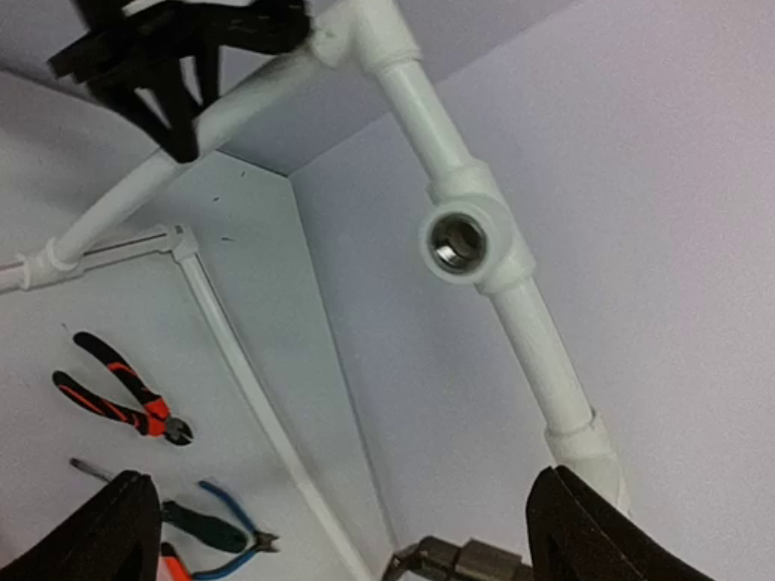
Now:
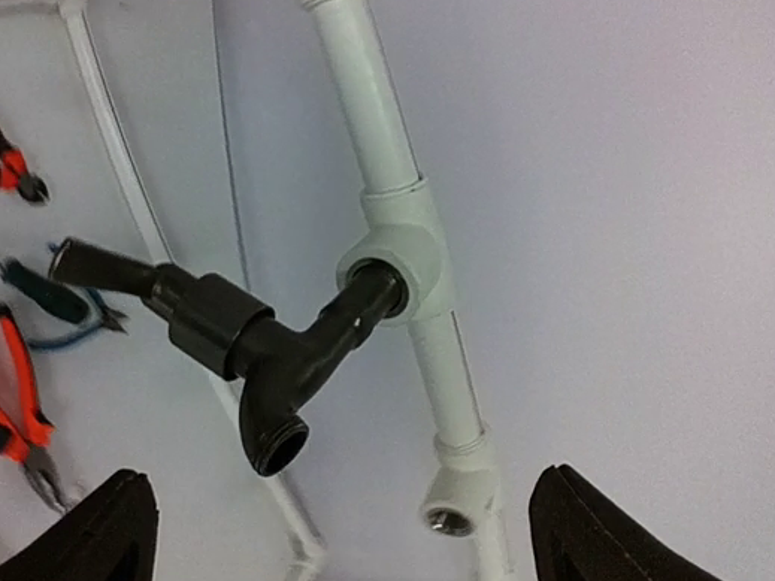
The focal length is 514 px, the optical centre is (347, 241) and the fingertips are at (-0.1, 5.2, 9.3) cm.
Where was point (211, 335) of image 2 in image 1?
out of view
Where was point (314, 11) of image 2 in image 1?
[499, 296]
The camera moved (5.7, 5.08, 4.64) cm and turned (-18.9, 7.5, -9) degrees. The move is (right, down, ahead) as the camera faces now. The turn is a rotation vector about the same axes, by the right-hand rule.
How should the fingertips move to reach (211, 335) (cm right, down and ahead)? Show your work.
Same point in image 1: out of view, so can't triangulate
Estimated depth ≈ 17.4 cm
Right of the camera ≈ -4.8 cm
Down from the camera ≈ 3.3 cm
Offset = (right, down, depth) - fingertips = (-4.8, 3.3, 17.4) - (-0.1, 5.2, 9.3) = (-4.7, -1.9, 8.1) cm
Between the fingers? no
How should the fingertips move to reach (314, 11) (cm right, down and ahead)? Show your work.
Same point in image 1: (499, 296)
Lens distortion: too large to triangulate
Estimated depth ≈ 19.4 cm
Right of the camera ≈ -1.4 cm
Down from the camera ≈ -9.3 cm
Offset = (right, down, depth) - fingertips = (-1.4, -9.3, 19.4) - (-0.1, 5.2, 9.3) = (-1.3, -14.5, 10.1) cm
Between the fingers? no
